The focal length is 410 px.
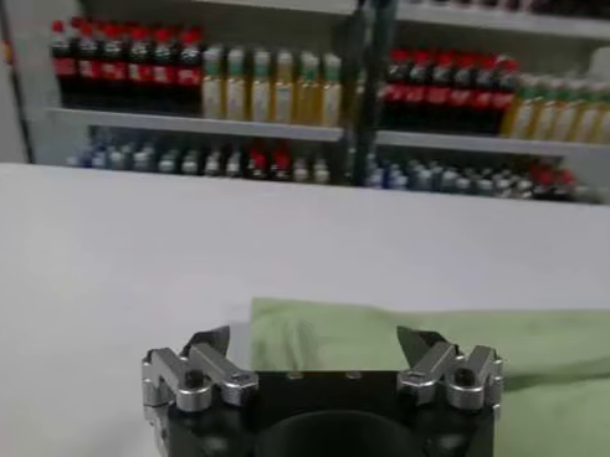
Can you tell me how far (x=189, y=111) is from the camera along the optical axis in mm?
1236

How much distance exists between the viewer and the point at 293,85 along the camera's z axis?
1.243m

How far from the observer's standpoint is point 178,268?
0.387 meters

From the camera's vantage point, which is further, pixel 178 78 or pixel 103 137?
pixel 103 137

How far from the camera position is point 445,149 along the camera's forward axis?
1.584 meters

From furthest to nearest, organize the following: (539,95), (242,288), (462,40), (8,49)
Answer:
(462,40), (539,95), (8,49), (242,288)

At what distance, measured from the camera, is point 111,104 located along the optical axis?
1.208m

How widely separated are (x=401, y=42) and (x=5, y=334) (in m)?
1.487

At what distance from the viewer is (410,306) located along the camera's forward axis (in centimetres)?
37.3

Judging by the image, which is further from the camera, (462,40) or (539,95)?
(462,40)

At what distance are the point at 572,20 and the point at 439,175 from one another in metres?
0.564

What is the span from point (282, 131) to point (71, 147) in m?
0.724

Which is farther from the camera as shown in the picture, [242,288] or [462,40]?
[462,40]

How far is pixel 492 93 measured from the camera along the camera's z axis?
1296 mm

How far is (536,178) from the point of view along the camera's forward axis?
4.759 ft

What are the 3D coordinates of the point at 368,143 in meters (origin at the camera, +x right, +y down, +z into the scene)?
(0.185, -0.249, 1.216)

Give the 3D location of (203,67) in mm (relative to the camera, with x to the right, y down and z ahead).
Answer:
(-300, -472, 1199)

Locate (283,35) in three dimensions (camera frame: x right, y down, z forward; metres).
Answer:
(-0.076, -0.684, 1.459)

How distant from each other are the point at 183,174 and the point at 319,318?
110.4 cm

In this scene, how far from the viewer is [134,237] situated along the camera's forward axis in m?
0.428

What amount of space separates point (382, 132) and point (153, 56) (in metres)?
0.713

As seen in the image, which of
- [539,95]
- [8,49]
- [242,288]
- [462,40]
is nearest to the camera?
[242,288]

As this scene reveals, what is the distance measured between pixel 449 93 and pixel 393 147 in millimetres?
311
